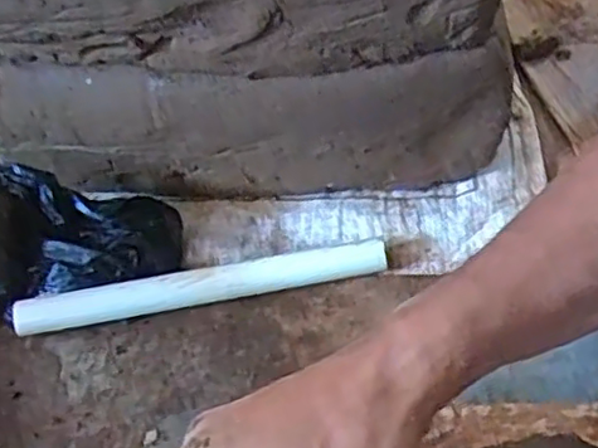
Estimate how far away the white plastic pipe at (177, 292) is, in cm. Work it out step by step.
Edge pixels: (11, 320), (386, 254)
Physical size ≈ 27.9 cm
Apparent size = sqrt((386 - 11)^2 + (320 - 254)^2) = 381 px
Focal length ≈ 770 px
Distance from the camera = focal length * physical size / apparent size = 770 * 27.9 / 381 = 56.4 cm
